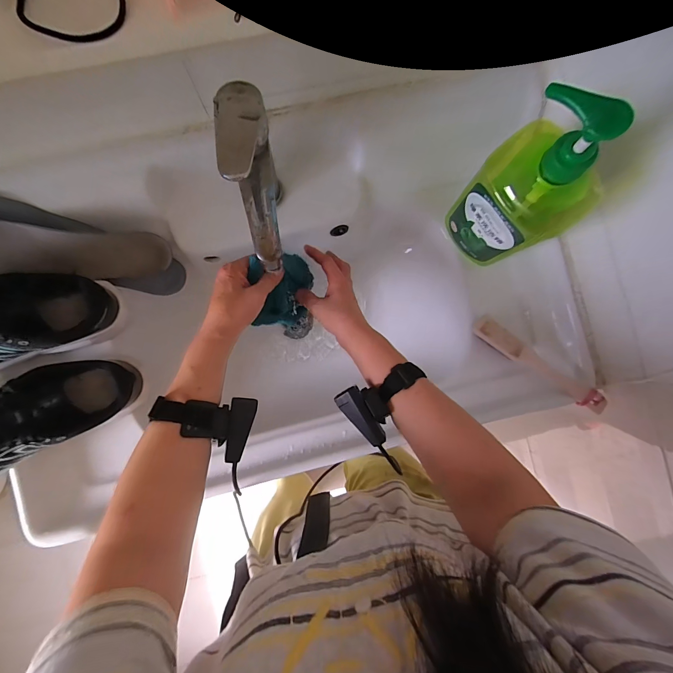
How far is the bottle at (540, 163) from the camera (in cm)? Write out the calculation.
Opposite edges: (615, 97), (476, 263)
Real span across the line of sight ≈ 24.1 cm
Apparent span = √((615 − 476)² + (263 − 97)²) = 217 px
Focal length ≈ 330 px
Distance = focal length × real span ÷ apparent span = 330 × 24.1 ÷ 217 = 36.6 cm
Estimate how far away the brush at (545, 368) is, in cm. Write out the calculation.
Opposite edges: (475, 322), (604, 408)
Real span across the line of sight ≈ 22.8 cm
Apparent span = √((604 − 475)² + (408 − 322)²) = 155 px
Distance = focal length × real span ÷ apparent span = 330 × 22.8 ÷ 155 = 48.5 cm
